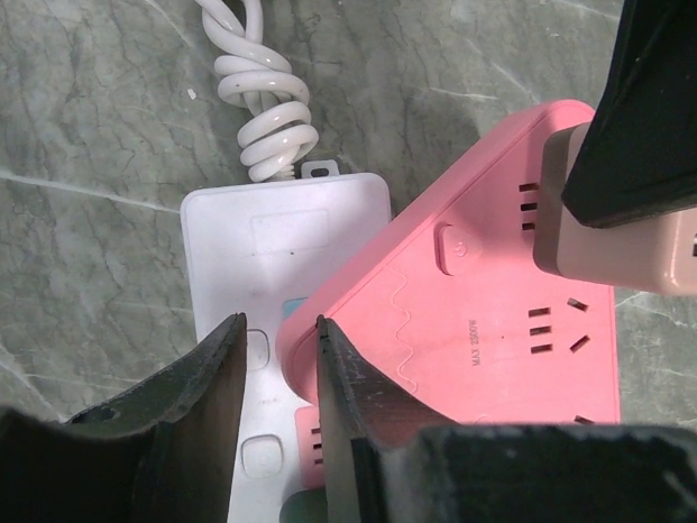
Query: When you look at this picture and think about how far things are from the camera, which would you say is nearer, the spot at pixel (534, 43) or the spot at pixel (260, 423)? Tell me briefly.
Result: The spot at pixel (260, 423), I think.
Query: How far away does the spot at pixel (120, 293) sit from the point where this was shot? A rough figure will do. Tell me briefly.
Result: I'd say 19 cm.
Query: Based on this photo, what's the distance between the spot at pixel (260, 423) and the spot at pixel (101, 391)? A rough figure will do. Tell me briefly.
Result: Close to 7 cm.
